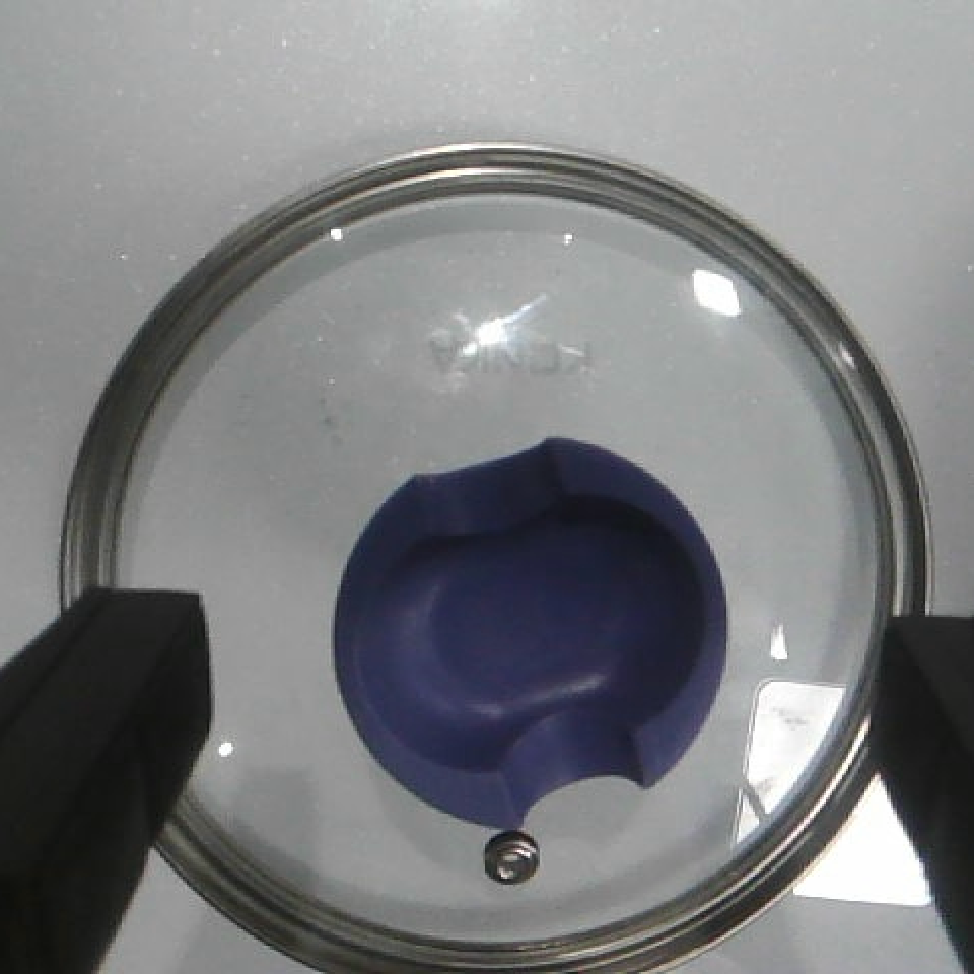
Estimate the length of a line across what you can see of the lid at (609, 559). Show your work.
Physical span ≈ 18.1 cm
Edge pixels: (63, 559), (926, 559)
Span in pixels = 926 − 63 = 863 px
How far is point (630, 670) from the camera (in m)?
0.161
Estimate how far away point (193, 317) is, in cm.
20.5
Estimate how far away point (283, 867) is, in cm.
20.9
